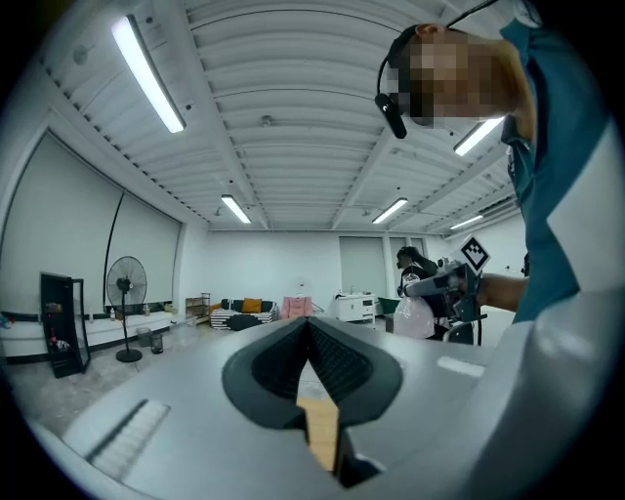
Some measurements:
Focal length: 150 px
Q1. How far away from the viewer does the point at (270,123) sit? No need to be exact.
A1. 1.3 metres

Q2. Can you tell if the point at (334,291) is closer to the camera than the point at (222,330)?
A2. no

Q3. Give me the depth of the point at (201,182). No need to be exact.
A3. 2.2 metres

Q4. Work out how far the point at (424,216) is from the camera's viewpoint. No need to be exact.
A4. 3.7 metres

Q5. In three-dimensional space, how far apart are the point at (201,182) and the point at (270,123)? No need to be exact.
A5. 1.8 metres

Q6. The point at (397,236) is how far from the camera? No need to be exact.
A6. 4.7 metres

